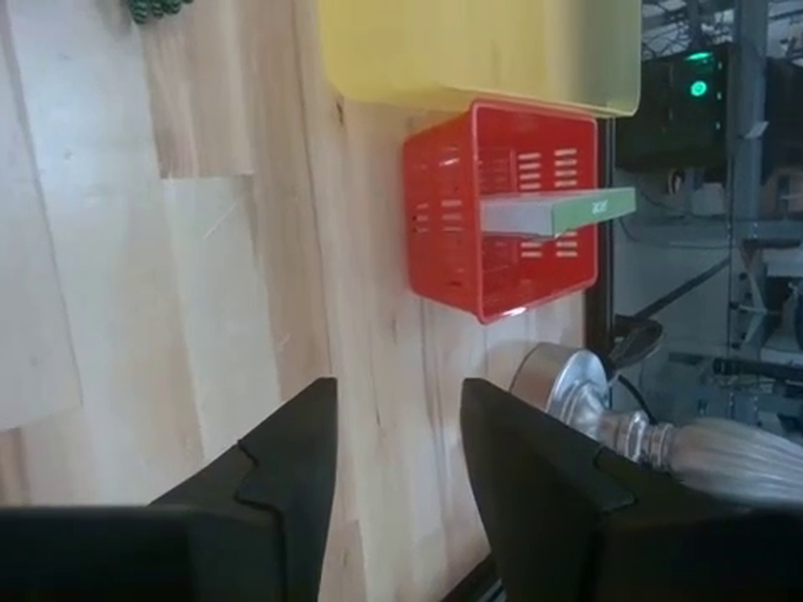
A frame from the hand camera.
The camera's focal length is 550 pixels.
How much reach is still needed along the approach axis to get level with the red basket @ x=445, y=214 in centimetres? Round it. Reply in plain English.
The along-axis distance from the fingertips to the red basket @ x=445, y=214 works out to 19 cm.
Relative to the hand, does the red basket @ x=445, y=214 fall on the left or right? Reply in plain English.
To line up with the red basket @ x=445, y=214, the gripper must shift right.
